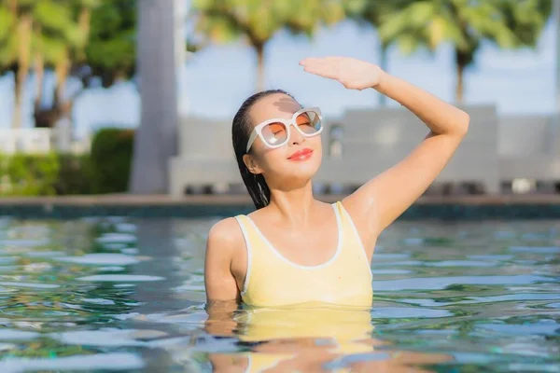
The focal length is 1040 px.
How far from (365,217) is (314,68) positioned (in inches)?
28.2

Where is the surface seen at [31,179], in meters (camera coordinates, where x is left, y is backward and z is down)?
(4.41, -18.36, -0.12)

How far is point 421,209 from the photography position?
1095 centimetres

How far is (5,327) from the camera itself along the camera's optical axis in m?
3.76

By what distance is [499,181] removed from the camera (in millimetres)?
13133

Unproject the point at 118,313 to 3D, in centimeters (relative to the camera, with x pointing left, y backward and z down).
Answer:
(65, -416, 51)

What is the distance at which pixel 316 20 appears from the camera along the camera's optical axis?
41.0 m

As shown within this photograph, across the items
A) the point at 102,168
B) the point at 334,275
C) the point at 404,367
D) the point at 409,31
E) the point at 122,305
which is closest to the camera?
the point at 404,367

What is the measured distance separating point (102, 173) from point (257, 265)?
15753mm

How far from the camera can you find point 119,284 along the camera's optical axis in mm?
5406

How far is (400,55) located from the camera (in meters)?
40.0

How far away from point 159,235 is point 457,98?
1193 inches

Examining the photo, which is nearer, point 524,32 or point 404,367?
point 404,367

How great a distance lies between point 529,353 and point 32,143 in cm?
1827

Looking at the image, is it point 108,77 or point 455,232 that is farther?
point 108,77

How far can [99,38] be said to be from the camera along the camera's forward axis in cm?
3788

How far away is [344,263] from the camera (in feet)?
11.6

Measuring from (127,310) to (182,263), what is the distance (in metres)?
2.34

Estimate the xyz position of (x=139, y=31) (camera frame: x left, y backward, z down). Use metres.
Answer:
(1.97, -14.56, -2.18)

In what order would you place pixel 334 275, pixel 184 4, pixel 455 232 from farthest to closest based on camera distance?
pixel 184 4 > pixel 455 232 > pixel 334 275

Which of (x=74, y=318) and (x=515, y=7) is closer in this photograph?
(x=74, y=318)

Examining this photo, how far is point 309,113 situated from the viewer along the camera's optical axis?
346 centimetres

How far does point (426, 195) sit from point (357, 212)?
8.75 metres
